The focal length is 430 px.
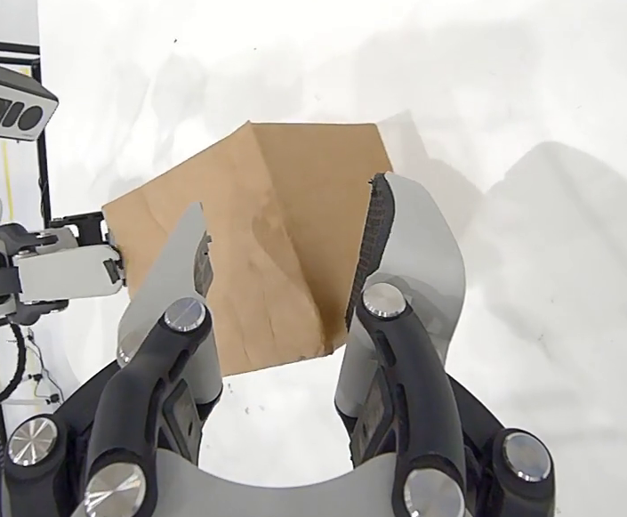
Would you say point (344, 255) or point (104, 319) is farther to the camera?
point (104, 319)

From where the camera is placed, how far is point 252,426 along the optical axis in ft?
1.066

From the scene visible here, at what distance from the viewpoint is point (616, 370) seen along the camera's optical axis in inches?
6.10

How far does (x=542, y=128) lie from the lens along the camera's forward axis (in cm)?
15.0

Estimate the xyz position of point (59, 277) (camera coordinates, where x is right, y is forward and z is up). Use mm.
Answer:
(-106, 174, -8)

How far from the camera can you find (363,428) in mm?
87

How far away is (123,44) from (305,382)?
0.304 metres

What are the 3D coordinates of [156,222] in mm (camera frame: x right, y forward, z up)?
(-61, 161, 14)

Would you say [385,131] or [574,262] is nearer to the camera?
[574,262]

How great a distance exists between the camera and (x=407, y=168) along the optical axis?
0.191 meters

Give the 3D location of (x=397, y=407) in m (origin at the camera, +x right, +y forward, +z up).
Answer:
(0.013, 0.073, -0.024)

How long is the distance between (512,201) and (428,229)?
81mm

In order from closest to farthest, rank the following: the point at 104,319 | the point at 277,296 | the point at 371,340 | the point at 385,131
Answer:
the point at 371,340 < the point at 277,296 < the point at 385,131 < the point at 104,319

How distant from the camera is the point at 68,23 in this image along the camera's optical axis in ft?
1.276

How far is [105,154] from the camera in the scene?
0.397 m

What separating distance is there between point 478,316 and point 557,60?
0.105 meters

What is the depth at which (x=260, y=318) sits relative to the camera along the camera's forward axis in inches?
5.23

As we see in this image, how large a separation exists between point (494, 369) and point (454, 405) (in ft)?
0.415

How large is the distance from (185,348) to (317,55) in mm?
176

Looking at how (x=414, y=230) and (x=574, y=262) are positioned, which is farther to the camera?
(x=574, y=262)

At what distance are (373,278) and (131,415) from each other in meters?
0.052

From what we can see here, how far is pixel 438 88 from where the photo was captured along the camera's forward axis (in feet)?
0.563

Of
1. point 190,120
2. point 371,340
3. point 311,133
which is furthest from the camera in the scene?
point 190,120
